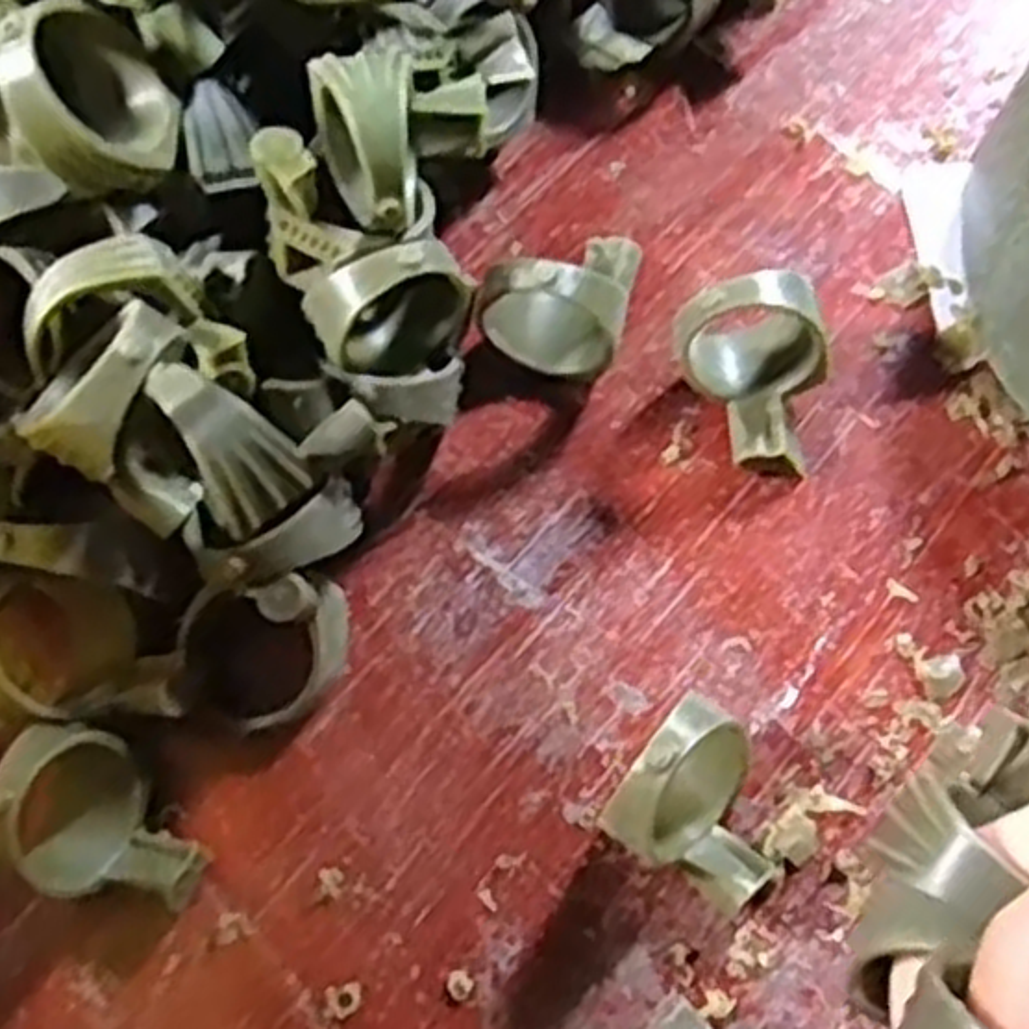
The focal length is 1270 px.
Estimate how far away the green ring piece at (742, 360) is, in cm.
22.1
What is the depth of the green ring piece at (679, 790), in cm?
19.6
